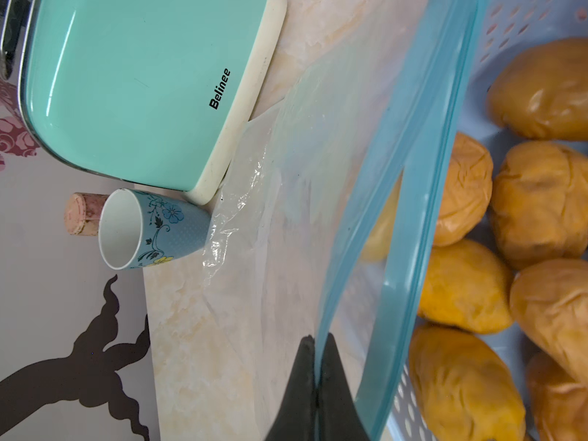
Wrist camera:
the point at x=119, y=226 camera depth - 0.30 m
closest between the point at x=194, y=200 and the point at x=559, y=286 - the point at x=559, y=286
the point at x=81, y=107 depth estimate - 0.20 m
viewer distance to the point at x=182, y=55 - 0.23 m
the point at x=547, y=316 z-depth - 0.12 m
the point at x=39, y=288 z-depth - 0.37 m
